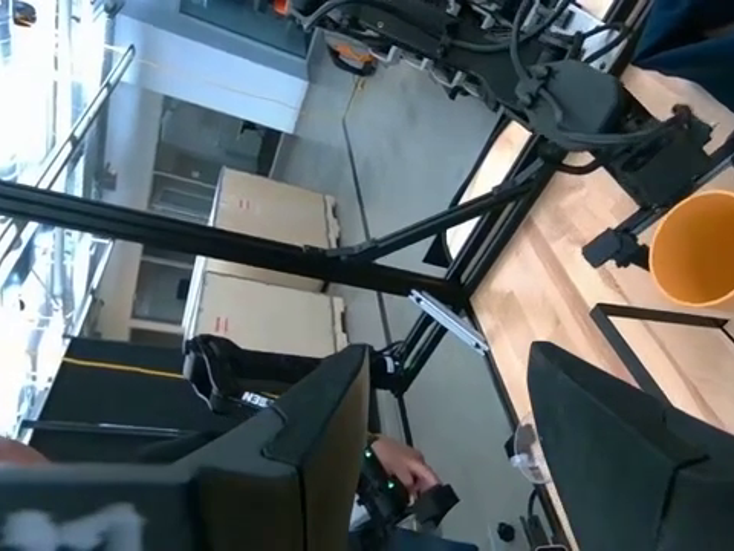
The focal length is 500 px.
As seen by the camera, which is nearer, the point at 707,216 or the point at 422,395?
the point at 707,216

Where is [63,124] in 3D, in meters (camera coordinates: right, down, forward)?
(-2.612, -1.302, 4.419)

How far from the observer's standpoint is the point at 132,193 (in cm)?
470.1

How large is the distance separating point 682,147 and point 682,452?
38.0 cm

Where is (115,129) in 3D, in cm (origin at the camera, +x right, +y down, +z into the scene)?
(-240.0, -140.0, 487.9)

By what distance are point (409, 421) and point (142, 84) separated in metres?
4.414

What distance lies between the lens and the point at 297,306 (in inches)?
149.82

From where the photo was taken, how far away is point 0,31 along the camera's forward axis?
3.983 meters

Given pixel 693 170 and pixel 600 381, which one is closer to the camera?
pixel 600 381

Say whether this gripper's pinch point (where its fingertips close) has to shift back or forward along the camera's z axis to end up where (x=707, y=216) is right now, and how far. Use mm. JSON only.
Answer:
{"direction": "forward", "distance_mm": 228}

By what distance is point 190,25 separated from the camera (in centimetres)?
512.7

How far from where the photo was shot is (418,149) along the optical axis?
10.497 feet

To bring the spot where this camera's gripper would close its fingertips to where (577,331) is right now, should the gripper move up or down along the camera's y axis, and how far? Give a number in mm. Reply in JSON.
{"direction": "down", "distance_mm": 49}

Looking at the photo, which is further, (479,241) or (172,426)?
(172,426)

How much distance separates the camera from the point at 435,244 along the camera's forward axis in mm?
975

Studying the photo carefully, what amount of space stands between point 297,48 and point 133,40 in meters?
1.621

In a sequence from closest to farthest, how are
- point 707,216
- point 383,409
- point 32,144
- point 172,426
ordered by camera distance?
point 707,216 < point 172,426 < point 383,409 < point 32,144

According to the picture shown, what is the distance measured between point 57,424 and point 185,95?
3.982 meters

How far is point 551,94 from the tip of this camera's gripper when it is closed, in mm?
337

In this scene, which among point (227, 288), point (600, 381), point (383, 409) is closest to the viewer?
point (600, 381)

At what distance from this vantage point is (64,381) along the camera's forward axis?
7.754ft

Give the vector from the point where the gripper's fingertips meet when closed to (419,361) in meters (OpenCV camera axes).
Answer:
(0.085, 0.146, 0.834)

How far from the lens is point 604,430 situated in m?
0.071

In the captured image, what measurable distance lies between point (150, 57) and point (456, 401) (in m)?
4.707

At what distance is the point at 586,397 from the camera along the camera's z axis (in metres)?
0.076

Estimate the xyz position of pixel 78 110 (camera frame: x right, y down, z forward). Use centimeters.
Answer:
(-258.5, -148.1, 460.0)

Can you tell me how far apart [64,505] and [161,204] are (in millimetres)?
5134
